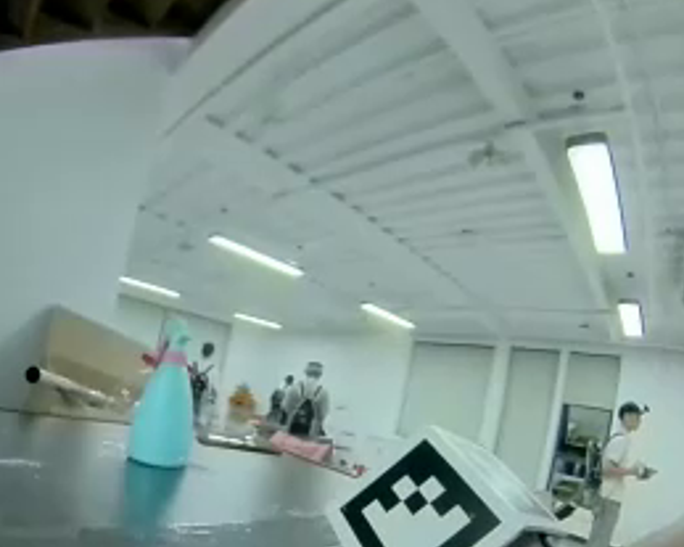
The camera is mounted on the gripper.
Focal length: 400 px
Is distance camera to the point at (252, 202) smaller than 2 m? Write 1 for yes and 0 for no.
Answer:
0
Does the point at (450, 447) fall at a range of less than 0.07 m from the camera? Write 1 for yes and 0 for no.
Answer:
0
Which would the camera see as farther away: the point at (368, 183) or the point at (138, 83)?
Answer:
point at (368, 183)
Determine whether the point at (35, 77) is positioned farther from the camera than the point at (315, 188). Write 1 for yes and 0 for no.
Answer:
0
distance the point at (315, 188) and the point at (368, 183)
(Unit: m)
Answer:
0.43
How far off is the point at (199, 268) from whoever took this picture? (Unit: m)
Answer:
4.64
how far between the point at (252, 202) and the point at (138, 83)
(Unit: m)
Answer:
1.95
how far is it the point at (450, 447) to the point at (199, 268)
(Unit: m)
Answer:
4.80
